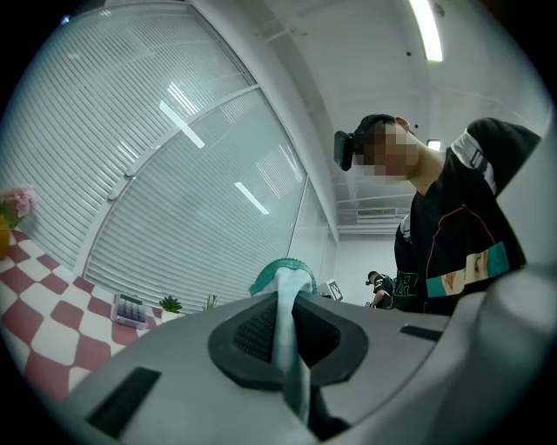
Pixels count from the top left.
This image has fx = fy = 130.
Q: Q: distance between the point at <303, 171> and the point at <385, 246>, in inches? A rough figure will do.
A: Between the point at <303, 171> and the point at <385, 246>, the distance is 115 inches.
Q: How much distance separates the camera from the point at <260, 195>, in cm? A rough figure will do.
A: From the lens, the point at <260, 195> is about 87 centimeters away.
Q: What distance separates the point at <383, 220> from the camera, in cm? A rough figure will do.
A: The z-distance from the camera to the point at <383, 220> is 256 centimeters.
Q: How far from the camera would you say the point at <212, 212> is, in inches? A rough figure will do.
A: The estimated depth of the point at <212, 212> from the camera is 23 inches.
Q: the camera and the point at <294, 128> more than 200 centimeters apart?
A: No
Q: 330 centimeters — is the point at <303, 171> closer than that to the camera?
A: Yes
